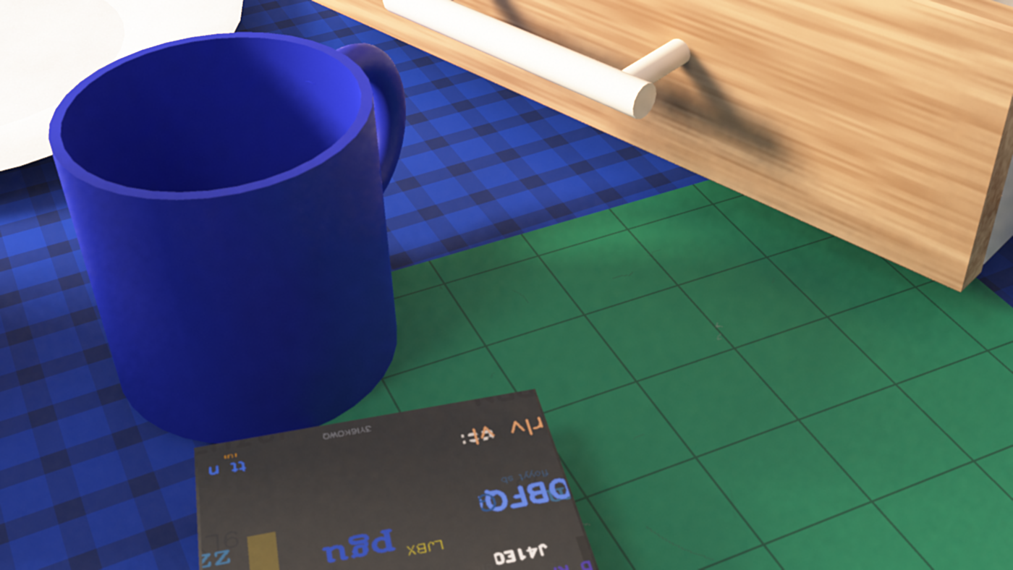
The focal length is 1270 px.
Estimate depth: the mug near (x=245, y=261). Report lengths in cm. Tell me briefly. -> Along the camera's viewing axis, the mug near (x=245, y=261) is 30.5 cm out.
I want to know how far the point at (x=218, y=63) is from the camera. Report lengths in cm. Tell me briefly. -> Seen from the camera, the point at (x=218, y=63) lies at a depth of 35.7 cm.
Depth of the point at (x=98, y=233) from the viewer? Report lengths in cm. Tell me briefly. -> The camera is separated from the point at (x=98, y=233) by 30.8 cm.
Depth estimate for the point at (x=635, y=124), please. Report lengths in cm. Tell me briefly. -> The point at (x=635, y=124) sits 41.2 cm from the camera.
